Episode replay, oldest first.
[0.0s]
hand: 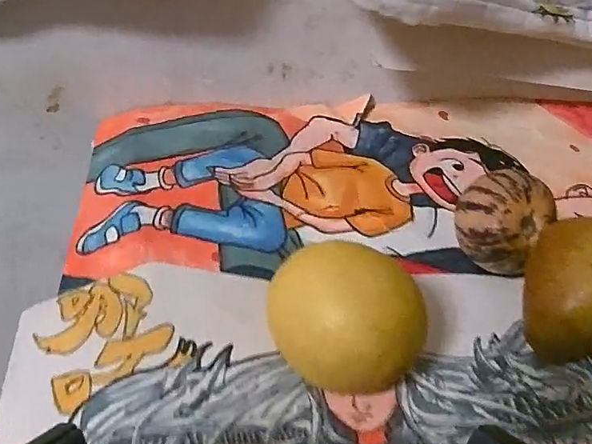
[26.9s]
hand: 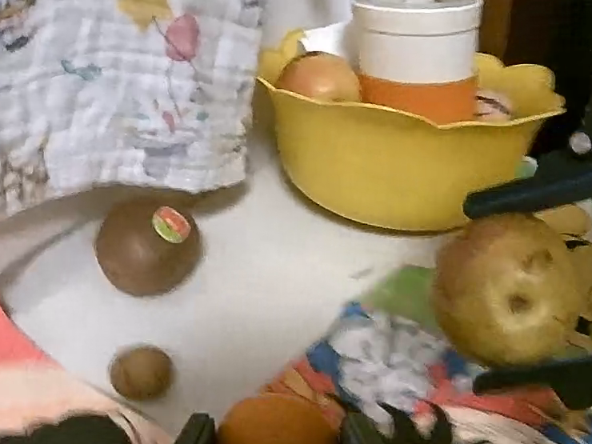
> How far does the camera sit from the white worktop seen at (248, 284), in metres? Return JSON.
{"estimate_m": 0.350}
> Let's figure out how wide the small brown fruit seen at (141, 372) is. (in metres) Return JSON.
{"estimate_m": 0.031}
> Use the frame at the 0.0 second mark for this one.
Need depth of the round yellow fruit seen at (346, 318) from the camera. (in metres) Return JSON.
{"estimate_m": 0.207}
